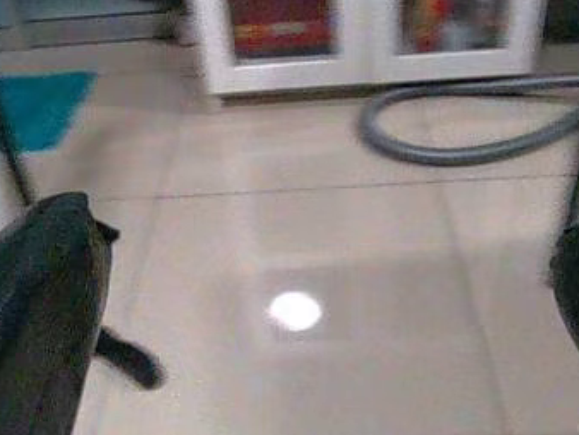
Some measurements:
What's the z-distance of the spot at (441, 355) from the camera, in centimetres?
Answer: It's roughly 96.3 cm from the lens.
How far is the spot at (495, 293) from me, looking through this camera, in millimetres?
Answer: It's 1039 mm away.
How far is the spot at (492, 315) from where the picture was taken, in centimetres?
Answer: Depth: 100.5 cm.
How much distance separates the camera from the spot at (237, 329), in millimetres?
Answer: Maybe 1033 mm.
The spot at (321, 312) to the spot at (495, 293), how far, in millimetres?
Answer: About 262 mm, straight-line.
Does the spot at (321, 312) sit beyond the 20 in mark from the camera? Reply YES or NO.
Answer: YES
